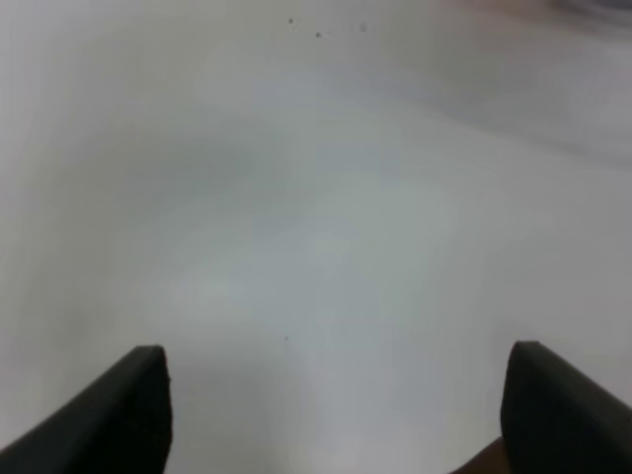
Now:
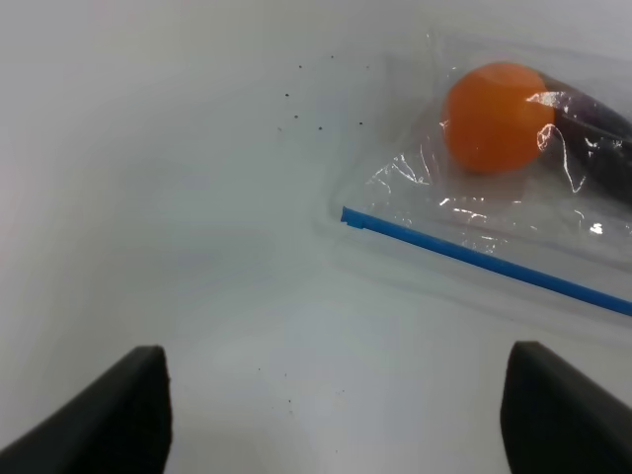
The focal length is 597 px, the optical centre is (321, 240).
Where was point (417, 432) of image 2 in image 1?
[419, 370]
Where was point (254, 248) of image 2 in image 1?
[246, 175]
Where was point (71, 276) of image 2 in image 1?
[51, 206]
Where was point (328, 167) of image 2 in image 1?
[326, 82]
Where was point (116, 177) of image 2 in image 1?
[93, 95]
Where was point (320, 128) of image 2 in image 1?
[317, 37]
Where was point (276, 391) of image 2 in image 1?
[272, 329]
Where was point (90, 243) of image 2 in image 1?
[69, 170]
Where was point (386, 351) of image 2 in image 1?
[388, 286]
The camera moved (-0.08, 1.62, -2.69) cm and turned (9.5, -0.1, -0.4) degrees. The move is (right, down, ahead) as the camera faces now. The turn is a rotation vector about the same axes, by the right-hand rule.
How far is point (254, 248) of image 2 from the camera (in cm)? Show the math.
Same point in image 1: (246, 175)
Lens distortion: small
Without the rotation = (246, 175) rotated by (-9.5, 0.1, 0.4) degrees = (247, 274)
Parallax in y = 274 − 248 = 26 px
Pixels from centre = 274 − 240 = 34 px
Depth = (focal length × move down − pixels from centre × move ahead) / parallax = (597 × 1.62 − 34 × (-2.69)) / 26 = (967.14 − (-91.46)) / 26 = 1058.6 / 26 = 40.7 cm
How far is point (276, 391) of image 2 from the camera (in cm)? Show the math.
Same point in image 1: (272, 329)
Lens distortion: small
Without the rotation = (272, 329) rotated by (-9.5, 0.1, 0.4) degrees = (270, 433)
Parallax in y = 433 − 391 = 42 px
Pixels from centre = 433 − 240 = 193 px
Depth = (focal length × move down − pixels from centre × move ahead) / parallax = (597 × 1.62 − 193 × (-2.69)) / 42 = (967.14 − (-519.17)) / 42 = 1486.31 / 42 = 35.4 cm
